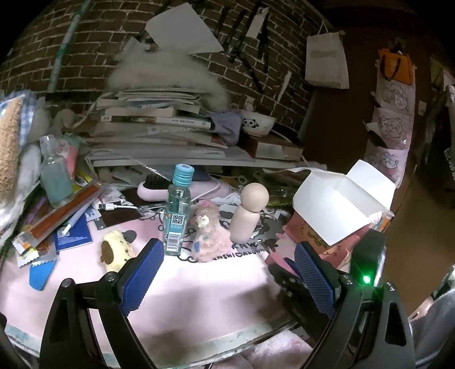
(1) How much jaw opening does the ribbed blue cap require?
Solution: 0.020 metres
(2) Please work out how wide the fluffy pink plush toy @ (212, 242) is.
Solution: 0.043 metres
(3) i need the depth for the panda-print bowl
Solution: 0.431 metres
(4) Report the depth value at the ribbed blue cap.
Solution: 0.175 metres
